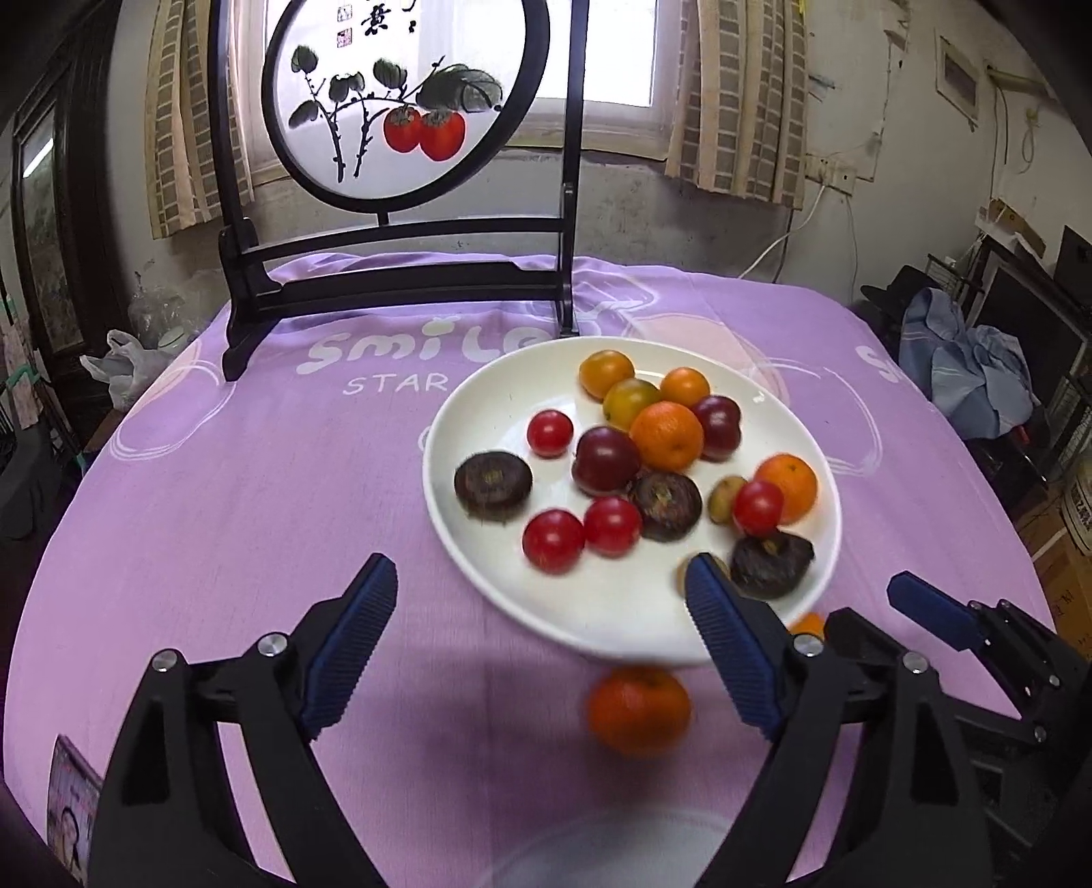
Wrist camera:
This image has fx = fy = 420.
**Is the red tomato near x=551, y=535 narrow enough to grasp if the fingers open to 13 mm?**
Nope

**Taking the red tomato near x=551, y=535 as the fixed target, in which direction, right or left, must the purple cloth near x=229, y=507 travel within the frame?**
Right

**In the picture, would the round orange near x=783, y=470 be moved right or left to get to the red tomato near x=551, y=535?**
Left

